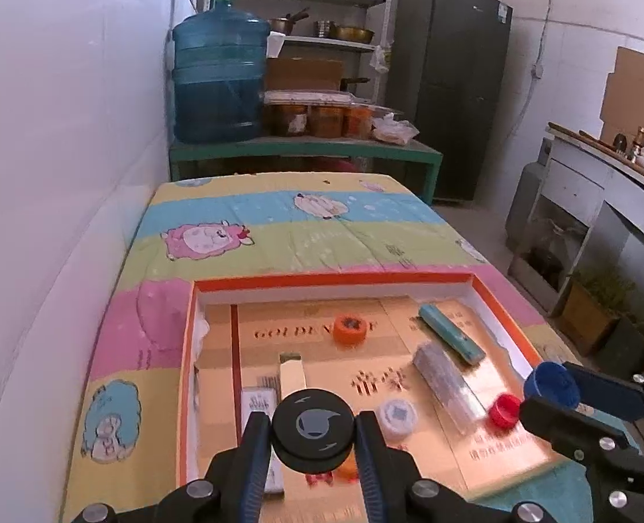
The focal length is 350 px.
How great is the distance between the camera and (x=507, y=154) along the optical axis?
6.736ft

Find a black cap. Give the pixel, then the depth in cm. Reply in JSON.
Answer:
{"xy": [314, 429], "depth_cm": 10.7}

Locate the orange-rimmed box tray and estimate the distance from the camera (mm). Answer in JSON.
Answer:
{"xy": [334, 279], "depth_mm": 345}

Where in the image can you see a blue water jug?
[218, 83]

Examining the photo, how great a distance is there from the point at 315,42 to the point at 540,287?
5.644 ft

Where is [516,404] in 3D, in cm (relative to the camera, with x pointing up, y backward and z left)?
(-11.1, -24.2, -16.4)

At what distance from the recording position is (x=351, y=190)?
65.9cm

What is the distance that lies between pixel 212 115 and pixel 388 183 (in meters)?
0.518

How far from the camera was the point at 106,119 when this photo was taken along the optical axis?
356 mm

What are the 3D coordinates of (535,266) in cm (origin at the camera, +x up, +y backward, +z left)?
(2.0, -142.5, -99.1)

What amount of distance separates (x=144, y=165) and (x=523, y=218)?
1.664 metres

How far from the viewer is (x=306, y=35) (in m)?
1.833

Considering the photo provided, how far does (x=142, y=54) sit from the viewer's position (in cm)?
50.6

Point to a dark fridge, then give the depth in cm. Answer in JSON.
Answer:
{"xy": [450, 85], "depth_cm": 180.6}

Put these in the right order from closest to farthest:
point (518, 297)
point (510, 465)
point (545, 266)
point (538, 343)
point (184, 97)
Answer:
1. point (510, 465)
2. point (538, 343)
3. point (518, 297)
4. point (184, 97)
5. point (545, 266)

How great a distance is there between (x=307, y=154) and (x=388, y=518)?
0.976 meters

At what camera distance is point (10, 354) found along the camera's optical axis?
147mm

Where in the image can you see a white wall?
(31, 159)

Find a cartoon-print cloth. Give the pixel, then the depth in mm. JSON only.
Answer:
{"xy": [294, 216], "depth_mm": 529}

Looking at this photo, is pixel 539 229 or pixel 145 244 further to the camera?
pixel 539 229

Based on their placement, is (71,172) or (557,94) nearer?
(71,172)

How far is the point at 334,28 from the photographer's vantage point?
176.6 cm

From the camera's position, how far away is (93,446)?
18.3 centimetres
